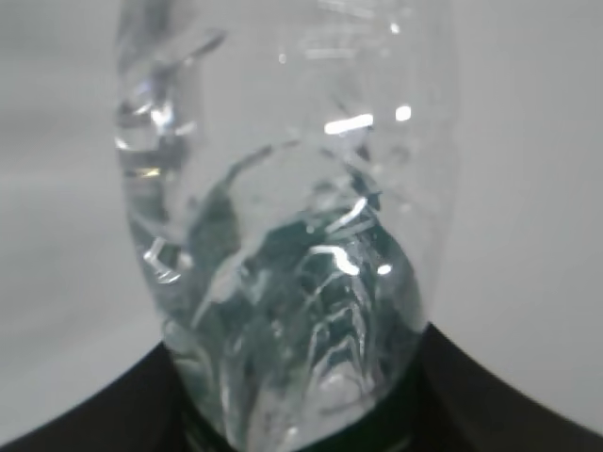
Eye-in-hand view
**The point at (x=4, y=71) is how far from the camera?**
24.2 cm

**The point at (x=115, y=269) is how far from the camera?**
29.9 cm

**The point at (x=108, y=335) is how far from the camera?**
29.6 cm

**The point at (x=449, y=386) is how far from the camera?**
7.4 cm

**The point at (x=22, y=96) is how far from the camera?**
25.1 cm

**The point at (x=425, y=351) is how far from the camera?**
8.6 cm

